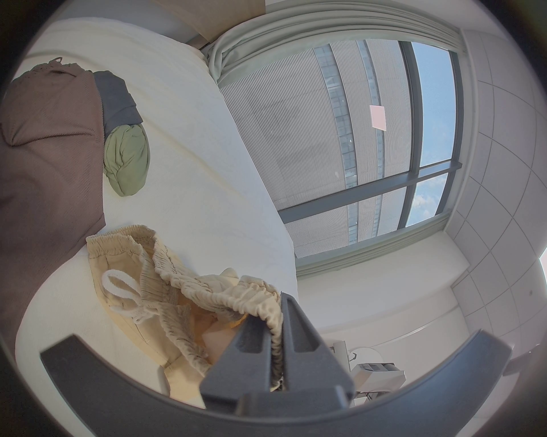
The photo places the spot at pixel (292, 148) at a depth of 117.8 cm.
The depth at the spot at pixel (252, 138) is 111.0 cm.
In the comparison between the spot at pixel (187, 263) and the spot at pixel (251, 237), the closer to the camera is the spot at pixel (187, 263).
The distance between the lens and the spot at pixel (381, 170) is 129.4 cm.
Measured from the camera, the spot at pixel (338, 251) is 182.7 cm away.
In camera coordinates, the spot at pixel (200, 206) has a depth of 38.3 cm.
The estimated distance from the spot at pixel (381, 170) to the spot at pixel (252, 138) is 131.4 cm.
